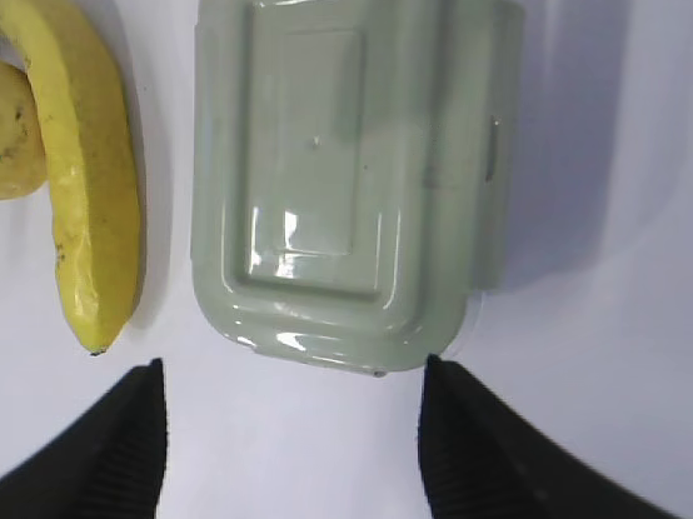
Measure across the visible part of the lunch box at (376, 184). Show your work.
Physical size ≈ 10.6 cm
Endpoints: (194, 181), (508, 187)
Size in pixels = √((508 - 194)² + (187 - 181)²) = 314 px
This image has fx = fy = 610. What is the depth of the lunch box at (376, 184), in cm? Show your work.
Depth = focal length × physical size / size in pixels = 610 × 10.6 / 314 = 20.6 cm
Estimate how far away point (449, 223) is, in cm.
17.8
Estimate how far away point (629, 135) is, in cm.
20.8
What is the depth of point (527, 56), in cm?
22.0
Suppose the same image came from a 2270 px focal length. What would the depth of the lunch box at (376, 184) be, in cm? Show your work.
Depth = focal length × physical size / size in pixels = 2270 × 10.6 / 314 = 76.6 cm
